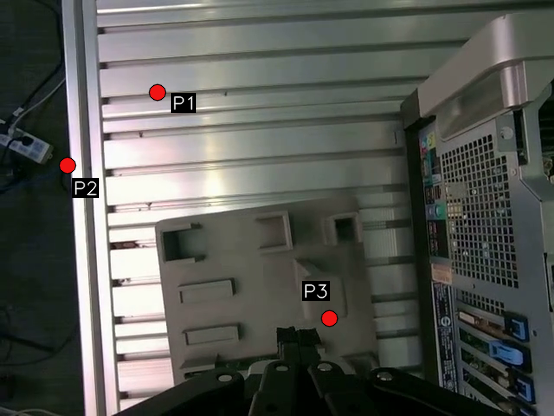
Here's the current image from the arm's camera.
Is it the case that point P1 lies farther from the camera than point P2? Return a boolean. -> False
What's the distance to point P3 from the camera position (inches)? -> 8.9 inches
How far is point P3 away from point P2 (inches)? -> 49.0 inches
